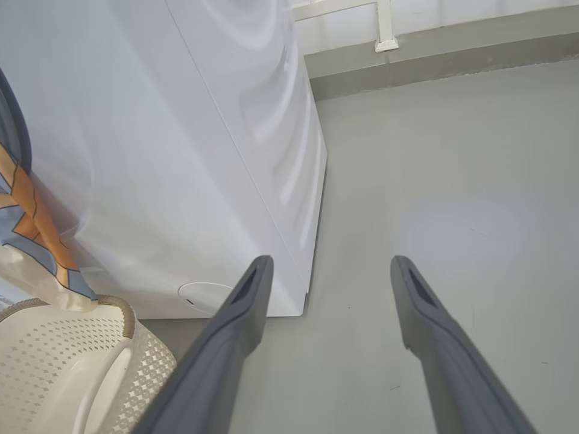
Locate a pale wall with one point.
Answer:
[479,12]

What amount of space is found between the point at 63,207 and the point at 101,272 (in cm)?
10.7

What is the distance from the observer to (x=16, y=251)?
311mm

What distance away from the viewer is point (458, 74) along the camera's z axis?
735 mm

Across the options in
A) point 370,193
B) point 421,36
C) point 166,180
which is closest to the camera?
point 166,180

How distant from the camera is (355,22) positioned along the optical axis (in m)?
0.855

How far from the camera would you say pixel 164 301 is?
441 mm

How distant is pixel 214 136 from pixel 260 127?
0.093 m

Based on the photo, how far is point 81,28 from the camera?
169 mm

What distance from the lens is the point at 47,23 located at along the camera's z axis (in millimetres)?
170

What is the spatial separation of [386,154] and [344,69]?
1.151 feet

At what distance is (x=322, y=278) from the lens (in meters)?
0.464

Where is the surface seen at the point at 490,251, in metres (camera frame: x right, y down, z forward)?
(0.289, 0.050, 0.394)

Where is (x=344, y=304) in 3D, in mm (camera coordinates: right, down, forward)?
(80, 127, 420)

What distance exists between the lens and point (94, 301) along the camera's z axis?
390 mm

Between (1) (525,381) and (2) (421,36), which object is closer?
(1) (525,381)

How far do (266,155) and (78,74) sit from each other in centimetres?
18.1

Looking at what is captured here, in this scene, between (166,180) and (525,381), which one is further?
(525,381)
